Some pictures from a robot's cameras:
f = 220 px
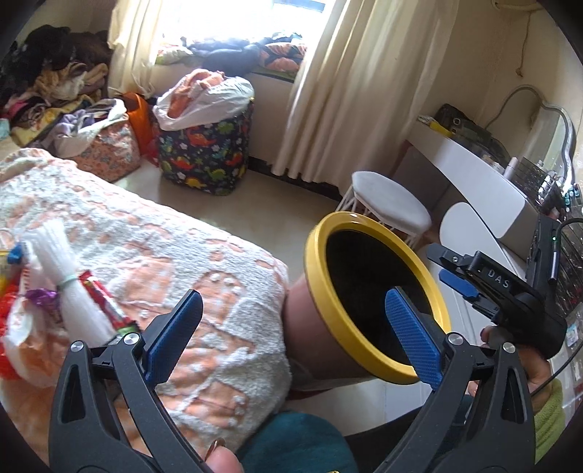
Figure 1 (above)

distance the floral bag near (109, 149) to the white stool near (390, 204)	1384 mm
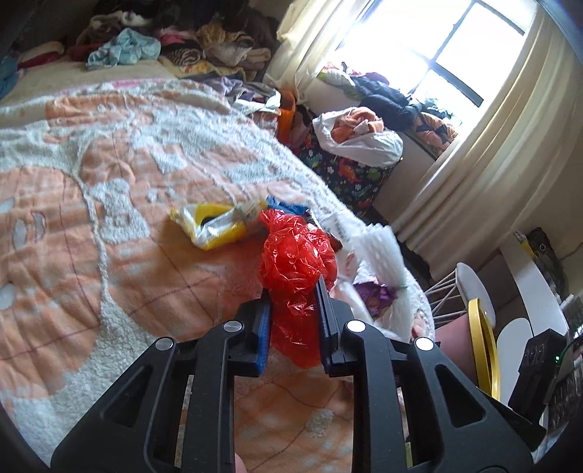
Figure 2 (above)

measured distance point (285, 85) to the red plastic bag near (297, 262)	1674 mm
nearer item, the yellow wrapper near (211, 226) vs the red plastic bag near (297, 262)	the red plastic bag
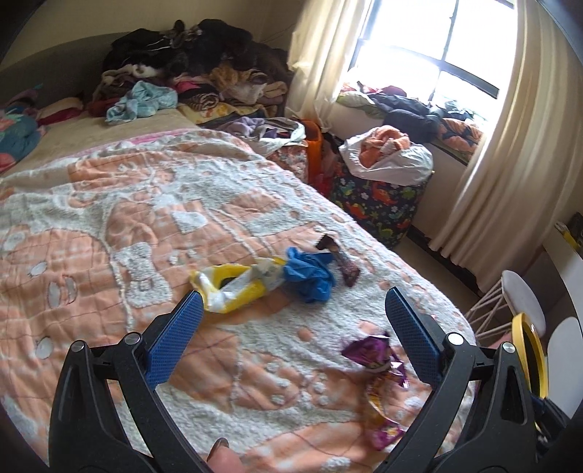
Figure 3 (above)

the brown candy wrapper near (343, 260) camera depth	265 mm
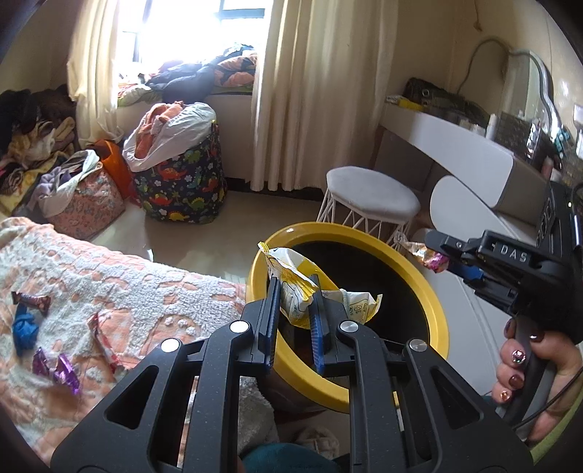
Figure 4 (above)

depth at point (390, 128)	976 mm
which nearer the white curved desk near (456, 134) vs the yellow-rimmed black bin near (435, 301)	the yellow-rimmed black bin
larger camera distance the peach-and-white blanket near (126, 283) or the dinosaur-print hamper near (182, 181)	the dinosaur-print hamper
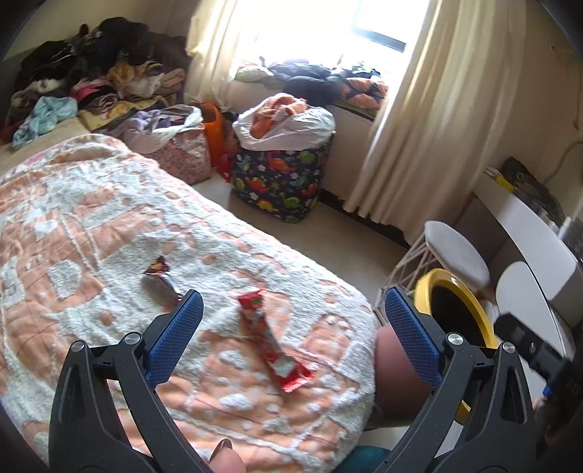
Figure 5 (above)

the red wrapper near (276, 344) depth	185 mm
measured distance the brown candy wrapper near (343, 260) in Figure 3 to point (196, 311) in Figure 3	198 mm
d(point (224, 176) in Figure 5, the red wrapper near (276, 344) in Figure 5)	1421 mm
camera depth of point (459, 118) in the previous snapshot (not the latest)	761 mm
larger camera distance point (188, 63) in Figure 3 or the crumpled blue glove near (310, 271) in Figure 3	point (188, 63) in Figure 3
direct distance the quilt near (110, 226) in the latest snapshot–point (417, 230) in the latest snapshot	1397 mm
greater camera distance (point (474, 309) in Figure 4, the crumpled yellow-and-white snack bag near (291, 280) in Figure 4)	point (474, 309) in Figure 4
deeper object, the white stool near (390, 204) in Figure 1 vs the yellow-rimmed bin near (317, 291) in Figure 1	the white stool
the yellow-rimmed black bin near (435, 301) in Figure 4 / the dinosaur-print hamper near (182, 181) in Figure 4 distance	1050 mm
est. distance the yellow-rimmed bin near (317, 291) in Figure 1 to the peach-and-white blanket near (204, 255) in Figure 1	148 mm
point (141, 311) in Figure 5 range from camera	179 mm
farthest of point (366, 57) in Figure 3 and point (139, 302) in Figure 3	point (366, 57) in Figure 3
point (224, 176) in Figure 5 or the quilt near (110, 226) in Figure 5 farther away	point (224, 176) in Figure 5
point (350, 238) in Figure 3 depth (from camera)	342 mm
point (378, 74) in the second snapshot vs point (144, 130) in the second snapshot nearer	point (144, 130) in the second snapshot
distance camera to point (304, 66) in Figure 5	1193 mm
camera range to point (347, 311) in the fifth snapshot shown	275 mm
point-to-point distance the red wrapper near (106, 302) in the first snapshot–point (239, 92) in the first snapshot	1038 mm
